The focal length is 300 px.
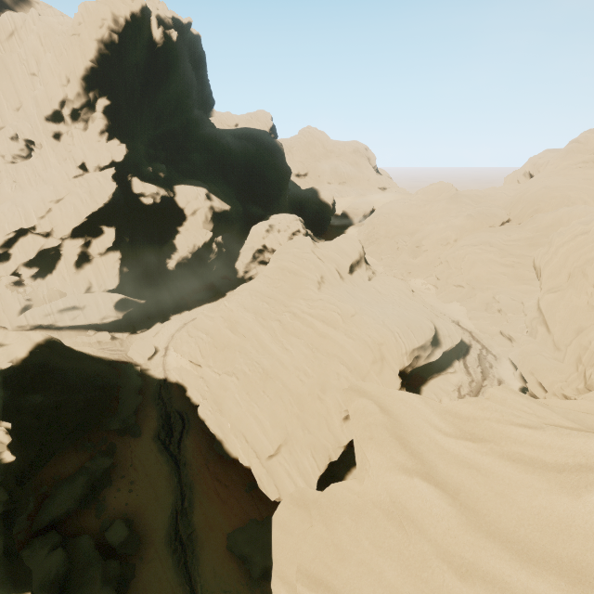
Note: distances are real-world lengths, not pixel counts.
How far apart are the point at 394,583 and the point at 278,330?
25127 mm

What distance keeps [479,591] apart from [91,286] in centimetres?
4886

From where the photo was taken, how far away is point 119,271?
139 ft

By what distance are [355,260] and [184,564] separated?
35.0 m

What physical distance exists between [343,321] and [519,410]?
23.1 metres

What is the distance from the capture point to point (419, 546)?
5.77 m

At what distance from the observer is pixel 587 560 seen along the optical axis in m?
4.38

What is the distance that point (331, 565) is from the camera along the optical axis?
677cm

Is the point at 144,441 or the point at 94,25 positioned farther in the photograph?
the point at 94,25

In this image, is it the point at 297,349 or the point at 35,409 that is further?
the point at 297,349

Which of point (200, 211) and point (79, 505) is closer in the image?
point (79, 505)

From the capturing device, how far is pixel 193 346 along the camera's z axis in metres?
34.7

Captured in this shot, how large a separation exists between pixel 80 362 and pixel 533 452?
108 feet

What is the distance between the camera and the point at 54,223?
39.2m

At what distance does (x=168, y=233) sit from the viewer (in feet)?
160

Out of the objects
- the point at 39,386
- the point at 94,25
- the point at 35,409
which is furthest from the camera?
the point at 94,25

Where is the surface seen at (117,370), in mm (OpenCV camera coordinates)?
(-20956, 8610, 34656)

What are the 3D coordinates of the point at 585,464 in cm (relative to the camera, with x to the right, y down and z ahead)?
(474, 275, 488)

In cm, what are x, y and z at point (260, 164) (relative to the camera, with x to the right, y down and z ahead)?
(-826, -2981, 6694)

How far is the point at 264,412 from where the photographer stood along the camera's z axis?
25.4 metres

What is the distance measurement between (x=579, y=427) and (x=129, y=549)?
29.6 meters

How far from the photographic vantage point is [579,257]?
2170 cm

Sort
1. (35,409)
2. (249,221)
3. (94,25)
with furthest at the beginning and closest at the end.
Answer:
1. (249,221)
2. (94,25)
3. (35,409)
